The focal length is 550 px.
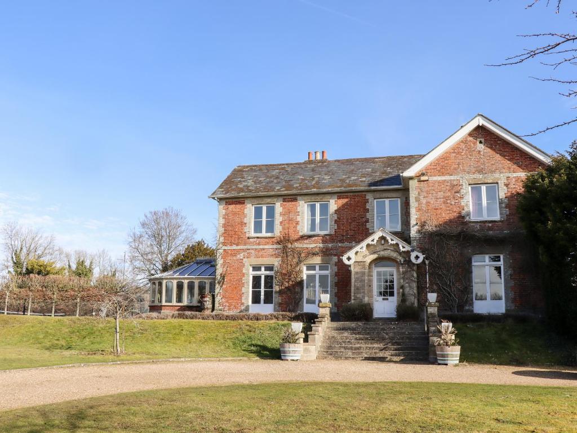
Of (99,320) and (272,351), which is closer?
(272,351)

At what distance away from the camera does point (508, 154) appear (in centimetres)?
2383

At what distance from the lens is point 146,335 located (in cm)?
2152

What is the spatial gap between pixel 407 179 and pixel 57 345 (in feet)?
52.5

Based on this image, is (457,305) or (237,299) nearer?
(457,305)

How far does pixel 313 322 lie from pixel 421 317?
14.5 ft

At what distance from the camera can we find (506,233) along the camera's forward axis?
23.1 metres

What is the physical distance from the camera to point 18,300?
1312 inches

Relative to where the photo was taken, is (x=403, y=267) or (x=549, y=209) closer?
(x=549, y=209)

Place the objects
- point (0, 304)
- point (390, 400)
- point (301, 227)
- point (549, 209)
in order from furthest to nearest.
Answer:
point (0, 304) > point (301, 227) > point (549, 209) > point (390, 400)

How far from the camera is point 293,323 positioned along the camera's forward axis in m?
18.4

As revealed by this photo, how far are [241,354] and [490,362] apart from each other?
7.95 metres

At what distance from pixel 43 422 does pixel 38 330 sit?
54.7ft

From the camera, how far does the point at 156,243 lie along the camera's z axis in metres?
54.2

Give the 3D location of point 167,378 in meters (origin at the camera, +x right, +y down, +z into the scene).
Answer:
(-2.88, 3.85, 13.12)

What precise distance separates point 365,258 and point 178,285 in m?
11.2

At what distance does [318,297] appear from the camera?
26312 millimetres

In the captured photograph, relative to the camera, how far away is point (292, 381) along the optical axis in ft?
42.0

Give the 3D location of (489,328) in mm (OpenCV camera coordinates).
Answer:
(7086, 3954, 19438)

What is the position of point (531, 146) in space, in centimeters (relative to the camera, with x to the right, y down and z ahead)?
(1035, -299, 2353)

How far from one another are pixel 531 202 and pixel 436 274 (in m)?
5.23

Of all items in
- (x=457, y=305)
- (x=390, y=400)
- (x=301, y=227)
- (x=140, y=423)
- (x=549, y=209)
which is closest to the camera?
(x=140, y=423)

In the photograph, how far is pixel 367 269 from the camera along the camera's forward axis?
78.6ft
